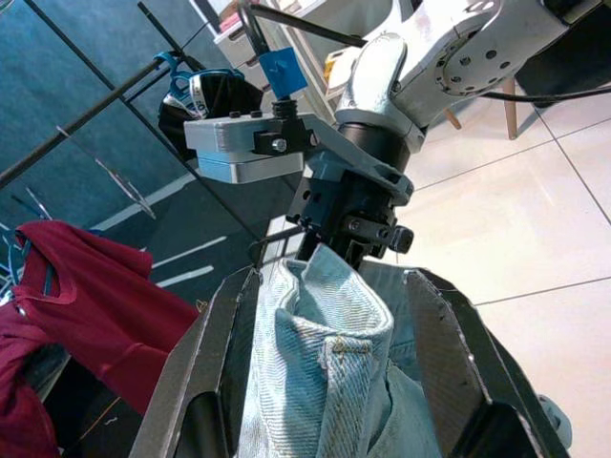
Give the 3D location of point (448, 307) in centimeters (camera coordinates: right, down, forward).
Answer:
(3.1, 1.8, 8.5)

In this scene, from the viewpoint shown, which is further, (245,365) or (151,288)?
(151,288)

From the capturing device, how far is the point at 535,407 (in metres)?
0.07

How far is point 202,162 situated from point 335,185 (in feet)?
0.25

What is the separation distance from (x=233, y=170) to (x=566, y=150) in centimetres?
133.1

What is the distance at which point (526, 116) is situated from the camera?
1.41 meters

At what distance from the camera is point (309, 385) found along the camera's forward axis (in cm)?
10.6

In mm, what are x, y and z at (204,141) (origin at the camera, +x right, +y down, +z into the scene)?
(-45, -37, 167)

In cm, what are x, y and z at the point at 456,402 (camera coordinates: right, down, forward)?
(2.9, 3.4, 7.5)

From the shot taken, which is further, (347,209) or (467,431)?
(347,209)

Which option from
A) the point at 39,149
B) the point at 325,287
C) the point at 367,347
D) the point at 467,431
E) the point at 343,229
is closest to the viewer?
the point at 467,431

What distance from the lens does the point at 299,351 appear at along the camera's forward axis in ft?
0.36

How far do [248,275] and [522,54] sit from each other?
0.21 metres

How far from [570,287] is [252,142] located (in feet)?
3.33

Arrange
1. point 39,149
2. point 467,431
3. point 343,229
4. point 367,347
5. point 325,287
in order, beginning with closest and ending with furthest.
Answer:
point 467,431
point 367,347
point 325,287
point 343,229
point 39,149

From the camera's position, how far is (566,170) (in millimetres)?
1130

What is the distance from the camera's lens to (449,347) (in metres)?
0.08

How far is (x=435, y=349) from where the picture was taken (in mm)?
87

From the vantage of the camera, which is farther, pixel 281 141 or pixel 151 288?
pixel 151 288

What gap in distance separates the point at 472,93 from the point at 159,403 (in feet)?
0.78

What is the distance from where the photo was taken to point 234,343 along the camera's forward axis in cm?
7.8

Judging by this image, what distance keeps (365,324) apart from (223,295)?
0.168 feet

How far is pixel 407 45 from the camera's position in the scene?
23.5cm
